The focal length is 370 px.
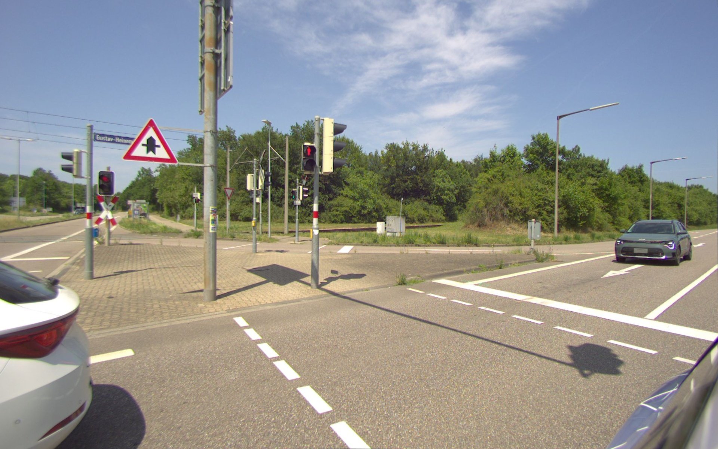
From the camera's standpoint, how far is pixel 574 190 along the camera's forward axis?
3256 centimetres

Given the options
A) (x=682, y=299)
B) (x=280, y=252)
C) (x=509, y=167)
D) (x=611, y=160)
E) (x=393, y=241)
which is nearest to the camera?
(x=682, y=299)

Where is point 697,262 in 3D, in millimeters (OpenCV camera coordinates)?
(12207, 1441, 13183)

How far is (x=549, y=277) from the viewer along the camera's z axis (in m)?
9.73

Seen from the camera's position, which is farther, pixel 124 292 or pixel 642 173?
pixel 642 173

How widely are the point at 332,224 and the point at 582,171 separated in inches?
1063

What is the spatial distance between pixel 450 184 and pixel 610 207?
24605 millimetres

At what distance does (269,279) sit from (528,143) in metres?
40.4

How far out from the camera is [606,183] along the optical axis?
4105cm

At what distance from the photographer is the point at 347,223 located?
46.2m

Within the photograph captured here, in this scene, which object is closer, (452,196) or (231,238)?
(231,238)

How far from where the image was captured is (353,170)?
186 ft

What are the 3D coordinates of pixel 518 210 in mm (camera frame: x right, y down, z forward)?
(14772, -844, 33272)

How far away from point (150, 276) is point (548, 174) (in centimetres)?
3986

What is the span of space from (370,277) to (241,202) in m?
39.7

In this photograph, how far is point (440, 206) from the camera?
6288 centimetres

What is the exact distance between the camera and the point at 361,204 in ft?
162

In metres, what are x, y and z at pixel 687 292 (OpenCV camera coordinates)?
(6.90, 1.44, 7.68)

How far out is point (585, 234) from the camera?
31819mm

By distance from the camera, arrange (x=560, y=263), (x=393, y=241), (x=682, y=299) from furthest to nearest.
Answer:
1. (x=393, y=241)
2. (x=560, y=263)
3. (x=682, y=299)

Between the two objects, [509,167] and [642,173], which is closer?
[509,167]

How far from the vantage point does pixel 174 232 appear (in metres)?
28.9

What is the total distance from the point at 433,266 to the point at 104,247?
42.2ft
